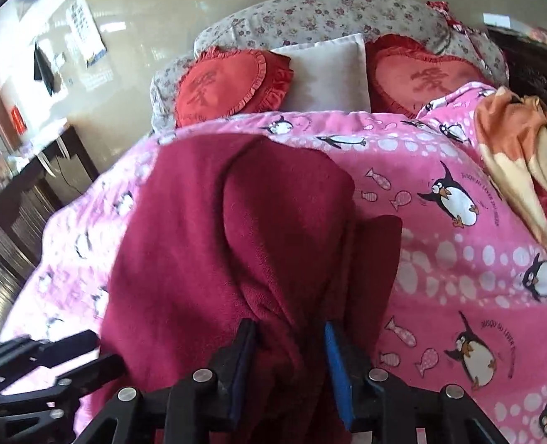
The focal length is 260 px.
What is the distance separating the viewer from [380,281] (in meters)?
0.138

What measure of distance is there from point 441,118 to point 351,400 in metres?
0.428

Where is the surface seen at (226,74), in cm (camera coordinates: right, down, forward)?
(-13.1, -40.9, 61.2)

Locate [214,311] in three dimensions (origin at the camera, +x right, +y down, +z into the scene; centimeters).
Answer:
(-3.2, 4.7, 12.9)

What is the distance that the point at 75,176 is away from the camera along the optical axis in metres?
1.545

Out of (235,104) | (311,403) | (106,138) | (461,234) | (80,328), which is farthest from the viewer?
(106,138)

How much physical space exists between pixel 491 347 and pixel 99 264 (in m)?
0.442

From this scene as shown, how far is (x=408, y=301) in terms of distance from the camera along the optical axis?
15.0 centimetres

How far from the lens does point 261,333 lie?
0.110 m

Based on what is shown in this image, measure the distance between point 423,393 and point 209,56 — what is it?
957mm

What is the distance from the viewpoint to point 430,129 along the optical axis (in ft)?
0.843

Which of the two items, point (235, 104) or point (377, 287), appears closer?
point (377, 287)

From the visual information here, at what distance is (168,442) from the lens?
40 mm

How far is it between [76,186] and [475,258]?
2323 millimetres

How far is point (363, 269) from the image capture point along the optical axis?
141mm

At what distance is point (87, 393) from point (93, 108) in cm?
173.5

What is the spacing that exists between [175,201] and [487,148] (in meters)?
0.361

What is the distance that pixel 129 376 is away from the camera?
0.432ft

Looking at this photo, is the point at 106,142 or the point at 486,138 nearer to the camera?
the point at 486,138

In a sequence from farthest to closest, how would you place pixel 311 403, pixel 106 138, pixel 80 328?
pixel 106 138 > pixel 80 328 > pixel 311 403

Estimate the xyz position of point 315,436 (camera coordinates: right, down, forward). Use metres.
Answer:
(0.021, 0.108, 0.095)

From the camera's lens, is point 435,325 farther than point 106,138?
No

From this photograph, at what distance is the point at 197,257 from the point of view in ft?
0.481
